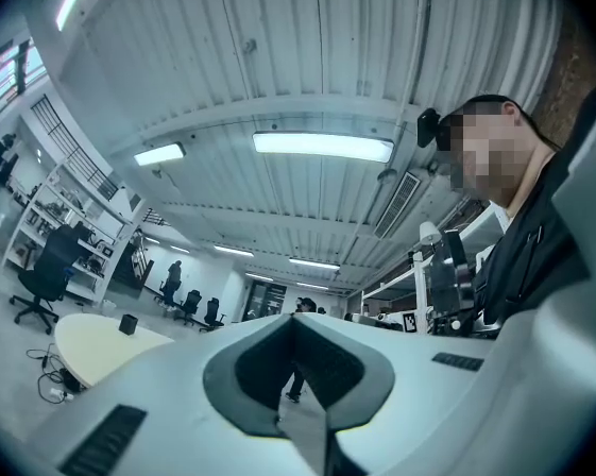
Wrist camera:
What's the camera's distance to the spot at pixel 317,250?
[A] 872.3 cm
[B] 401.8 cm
[B] 401.8 cm
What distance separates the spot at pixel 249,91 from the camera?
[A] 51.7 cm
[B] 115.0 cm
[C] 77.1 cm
[B] 115.0 cm
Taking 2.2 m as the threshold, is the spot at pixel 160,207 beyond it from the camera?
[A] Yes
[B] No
[A] Yes
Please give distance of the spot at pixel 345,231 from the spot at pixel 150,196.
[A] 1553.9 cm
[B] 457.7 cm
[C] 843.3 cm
[B] 457.7 cm
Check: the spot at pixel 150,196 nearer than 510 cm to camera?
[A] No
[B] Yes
[B] Yes
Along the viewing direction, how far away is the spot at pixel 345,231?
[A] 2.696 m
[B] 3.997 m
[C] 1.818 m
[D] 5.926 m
[A] 2.696 m
